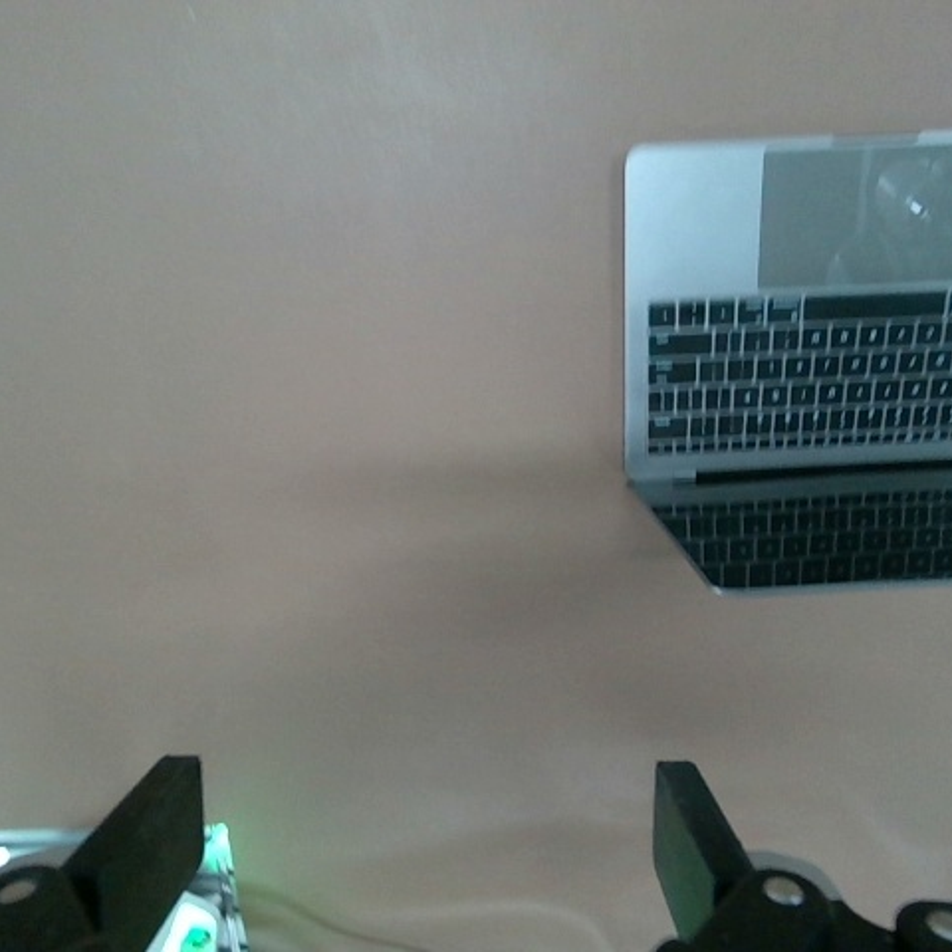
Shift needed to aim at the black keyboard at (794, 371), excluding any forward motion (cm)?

22 cm to the right; 11 cm up

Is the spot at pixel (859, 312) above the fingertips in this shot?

yes

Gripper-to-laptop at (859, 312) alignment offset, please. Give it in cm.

25 cm to the right; 14 cm up

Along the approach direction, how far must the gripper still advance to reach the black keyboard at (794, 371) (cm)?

35 cm

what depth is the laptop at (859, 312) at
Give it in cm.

49 cm

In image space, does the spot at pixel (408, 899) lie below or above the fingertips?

below

